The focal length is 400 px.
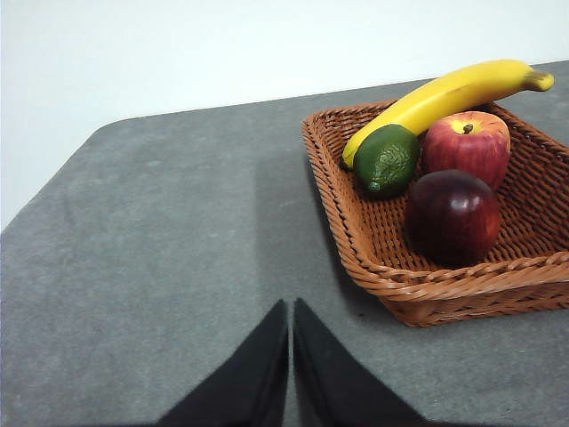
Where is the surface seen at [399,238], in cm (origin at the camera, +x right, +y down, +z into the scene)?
(8.6, 2.0, 32.2)

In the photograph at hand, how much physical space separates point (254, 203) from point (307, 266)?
0.118m

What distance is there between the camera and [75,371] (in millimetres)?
259

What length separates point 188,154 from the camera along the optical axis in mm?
543

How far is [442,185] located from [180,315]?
205 millimetres

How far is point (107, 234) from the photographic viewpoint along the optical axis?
39.4cm

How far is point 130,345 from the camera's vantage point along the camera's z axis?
0.894 feet

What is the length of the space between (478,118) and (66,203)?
1.421 ft

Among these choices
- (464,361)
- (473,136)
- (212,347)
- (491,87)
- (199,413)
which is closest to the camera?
(199,413)

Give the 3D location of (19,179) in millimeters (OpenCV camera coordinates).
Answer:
(-486, -62, 725)

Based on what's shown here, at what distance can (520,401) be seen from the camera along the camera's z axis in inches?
8.34

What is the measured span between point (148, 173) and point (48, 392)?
0.991 feet

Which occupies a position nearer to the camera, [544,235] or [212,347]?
[212,347]

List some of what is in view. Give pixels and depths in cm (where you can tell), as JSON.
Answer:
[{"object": "basket", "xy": [373, 258]}, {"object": "red apple", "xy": [466, 145], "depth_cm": 31.5}, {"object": "green fruit", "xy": [387, 159], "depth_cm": 34.7}, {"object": "banana", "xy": [444, 96], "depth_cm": 39.5}, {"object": "plum", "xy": [453, 216], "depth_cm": 26.2}]

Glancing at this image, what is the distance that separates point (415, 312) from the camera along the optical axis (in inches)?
9.33

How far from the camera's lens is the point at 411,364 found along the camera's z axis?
0.780ft

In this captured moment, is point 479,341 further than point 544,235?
No

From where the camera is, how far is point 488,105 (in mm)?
398
